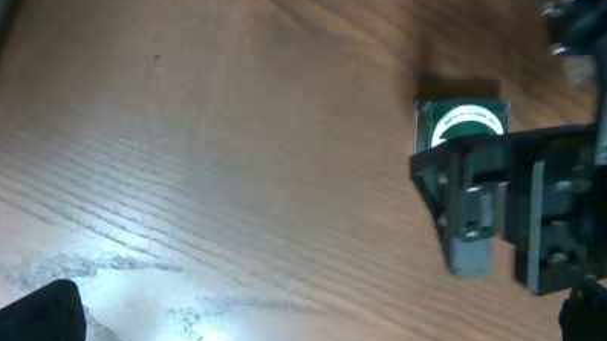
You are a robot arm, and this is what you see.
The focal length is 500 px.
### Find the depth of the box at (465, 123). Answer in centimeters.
33.8 centimeters

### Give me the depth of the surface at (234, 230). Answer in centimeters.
35.1 centimeters

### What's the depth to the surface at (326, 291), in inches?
14.4 inches

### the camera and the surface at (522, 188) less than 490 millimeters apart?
Yes

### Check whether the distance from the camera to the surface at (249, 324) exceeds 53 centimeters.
No

